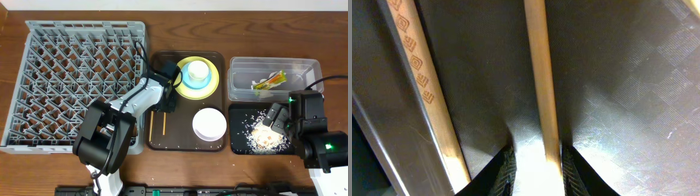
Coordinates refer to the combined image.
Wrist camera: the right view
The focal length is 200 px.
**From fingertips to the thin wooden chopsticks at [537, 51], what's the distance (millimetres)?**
roughly 52 millimetres

